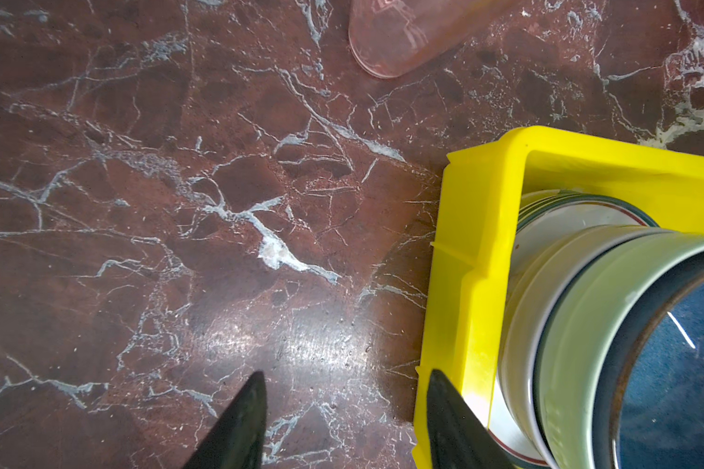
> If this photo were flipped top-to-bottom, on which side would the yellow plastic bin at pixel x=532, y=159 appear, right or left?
right
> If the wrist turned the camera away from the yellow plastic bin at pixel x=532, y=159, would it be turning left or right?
left
